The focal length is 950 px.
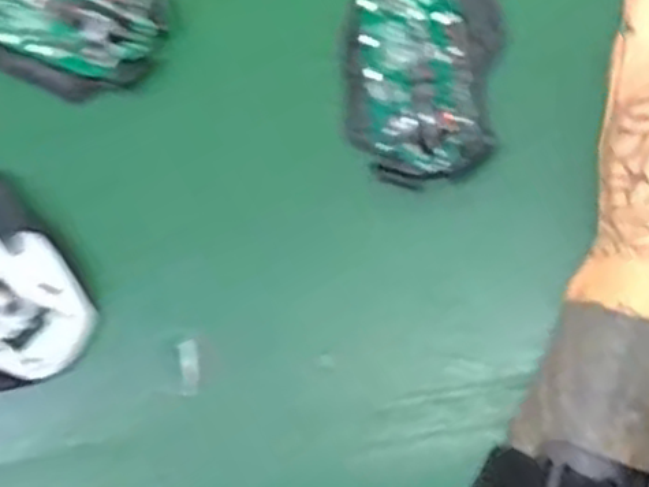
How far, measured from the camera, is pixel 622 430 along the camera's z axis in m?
0.304

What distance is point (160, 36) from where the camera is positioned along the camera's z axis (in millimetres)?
475

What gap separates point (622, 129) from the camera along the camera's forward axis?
0.340 m

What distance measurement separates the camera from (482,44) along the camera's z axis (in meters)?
0.428

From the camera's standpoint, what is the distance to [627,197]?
332 mm

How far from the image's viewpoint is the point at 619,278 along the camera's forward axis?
1.055ft

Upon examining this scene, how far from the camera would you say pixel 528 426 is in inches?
12.69

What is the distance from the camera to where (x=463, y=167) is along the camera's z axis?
0.420m

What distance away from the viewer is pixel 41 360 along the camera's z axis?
17.57 inches
